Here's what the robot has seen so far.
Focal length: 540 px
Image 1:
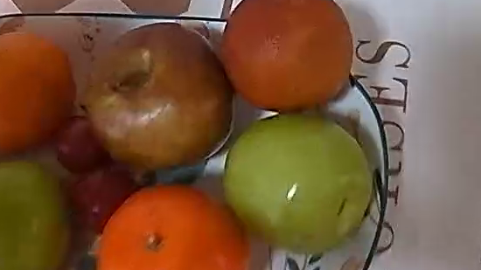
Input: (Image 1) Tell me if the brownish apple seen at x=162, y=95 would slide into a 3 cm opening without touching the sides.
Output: No
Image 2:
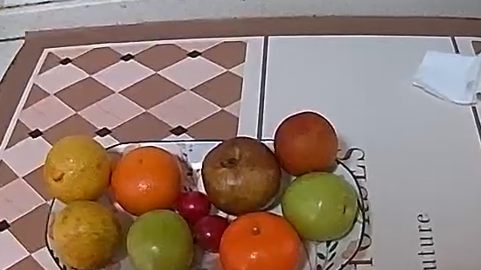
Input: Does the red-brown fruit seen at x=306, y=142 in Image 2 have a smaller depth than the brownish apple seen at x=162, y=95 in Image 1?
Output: No
